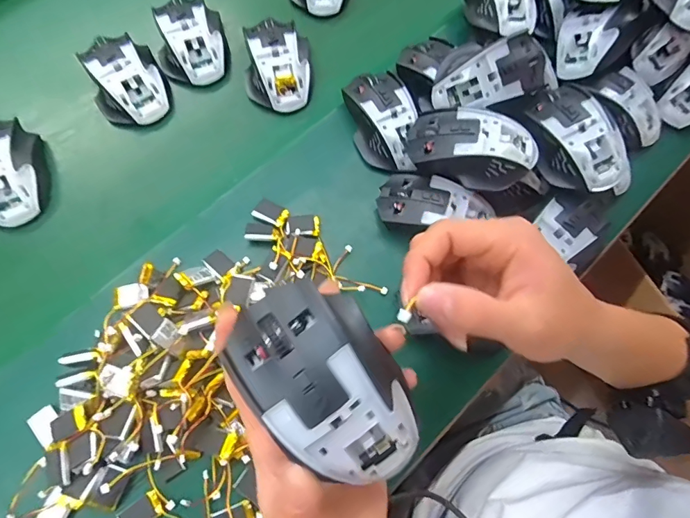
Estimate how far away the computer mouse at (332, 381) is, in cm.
21.8
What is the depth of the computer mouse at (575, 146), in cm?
40.3
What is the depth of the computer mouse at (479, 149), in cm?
39.5
